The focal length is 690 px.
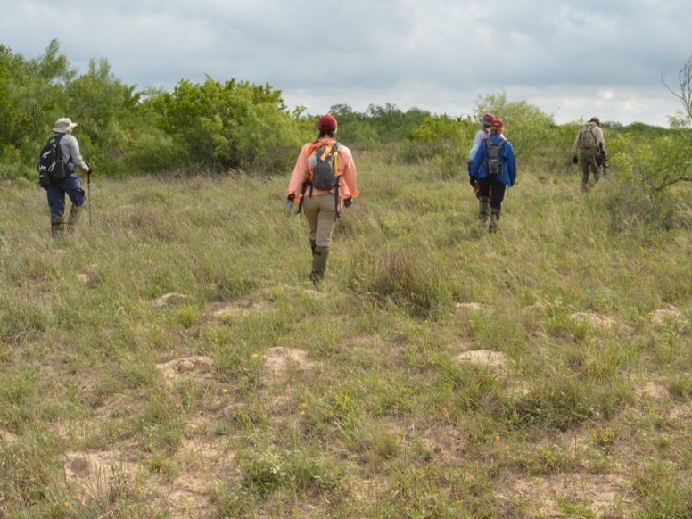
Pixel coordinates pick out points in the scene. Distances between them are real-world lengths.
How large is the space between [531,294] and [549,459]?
274 centimetres

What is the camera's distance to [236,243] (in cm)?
872

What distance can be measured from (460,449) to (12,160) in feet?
47.9

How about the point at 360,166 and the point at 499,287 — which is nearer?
the point at 499,287

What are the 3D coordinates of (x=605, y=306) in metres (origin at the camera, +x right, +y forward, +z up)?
(2.29, 6.15, -0.41)

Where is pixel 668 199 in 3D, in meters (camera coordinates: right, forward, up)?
(4.71, 10.16, 0.88)

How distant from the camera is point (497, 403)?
439 cm

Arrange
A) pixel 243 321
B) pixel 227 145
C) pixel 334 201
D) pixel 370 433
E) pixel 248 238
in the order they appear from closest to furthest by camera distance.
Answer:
pixel 370 433 → pixel 243 321 → pixel 334 201 → pixel 248 238 → pixel 227 145

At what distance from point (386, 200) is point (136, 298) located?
6241mm

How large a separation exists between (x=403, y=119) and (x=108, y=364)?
32.0 meters

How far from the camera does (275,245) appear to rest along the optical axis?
8.54 metres

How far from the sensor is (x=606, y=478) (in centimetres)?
366

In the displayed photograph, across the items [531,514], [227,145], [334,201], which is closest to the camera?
[531,514]

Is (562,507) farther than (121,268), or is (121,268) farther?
(121,268)

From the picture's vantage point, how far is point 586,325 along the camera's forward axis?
5.53 m

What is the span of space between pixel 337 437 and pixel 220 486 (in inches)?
31.3

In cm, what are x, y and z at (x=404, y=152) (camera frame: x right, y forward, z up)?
(170, 2007, 313)

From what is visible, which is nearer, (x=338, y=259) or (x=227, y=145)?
(x=338, y=259)

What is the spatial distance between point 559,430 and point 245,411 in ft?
6.28

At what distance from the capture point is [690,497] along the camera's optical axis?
332cm

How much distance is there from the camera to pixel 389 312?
20.0 feet

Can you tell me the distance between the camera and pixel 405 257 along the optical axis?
674cm

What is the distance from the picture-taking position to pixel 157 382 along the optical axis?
4710mm
